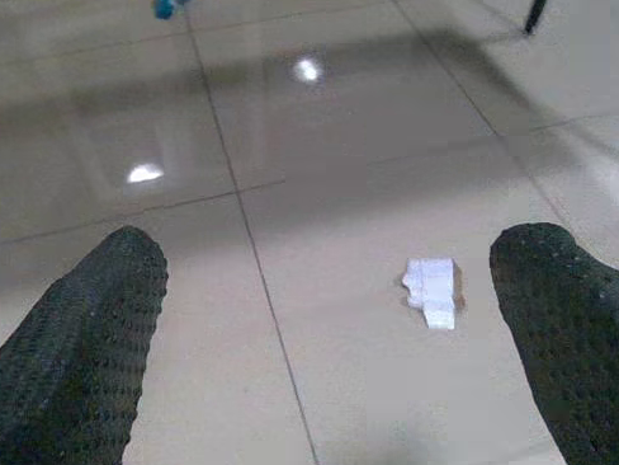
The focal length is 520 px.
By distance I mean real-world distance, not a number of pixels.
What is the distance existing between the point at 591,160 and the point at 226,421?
820mm

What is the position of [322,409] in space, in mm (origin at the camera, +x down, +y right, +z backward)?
(246, 18, -722)

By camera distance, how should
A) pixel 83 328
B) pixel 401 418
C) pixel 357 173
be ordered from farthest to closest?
pixel 357 173
pixel 401 418
pixel 83 328

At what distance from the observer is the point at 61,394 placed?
60 mm

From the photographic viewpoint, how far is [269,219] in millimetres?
898

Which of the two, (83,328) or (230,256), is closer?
(83,328)

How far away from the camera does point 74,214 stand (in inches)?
35.00

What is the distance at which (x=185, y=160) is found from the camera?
969 millimetres

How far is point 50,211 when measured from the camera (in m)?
0.89

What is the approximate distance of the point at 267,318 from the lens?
798 mm

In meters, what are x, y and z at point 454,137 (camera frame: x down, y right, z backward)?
(-0.189, 0.287, -1.021)

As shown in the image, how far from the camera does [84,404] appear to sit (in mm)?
65

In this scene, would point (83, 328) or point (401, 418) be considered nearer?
point (83, 328)

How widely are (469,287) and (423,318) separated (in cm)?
9.8

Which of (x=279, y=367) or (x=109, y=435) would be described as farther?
(x=279, y=367)

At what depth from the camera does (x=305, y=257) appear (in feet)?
2.82

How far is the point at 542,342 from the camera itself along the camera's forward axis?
0.09 m

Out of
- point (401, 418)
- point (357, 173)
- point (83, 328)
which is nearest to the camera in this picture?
point (83, 328)

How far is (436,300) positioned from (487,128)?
428mm

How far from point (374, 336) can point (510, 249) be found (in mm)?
699

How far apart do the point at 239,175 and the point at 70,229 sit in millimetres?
311

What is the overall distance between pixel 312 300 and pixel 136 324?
0.74 m

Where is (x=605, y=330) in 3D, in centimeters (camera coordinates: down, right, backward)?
(1.3, 3.9, -6.9)
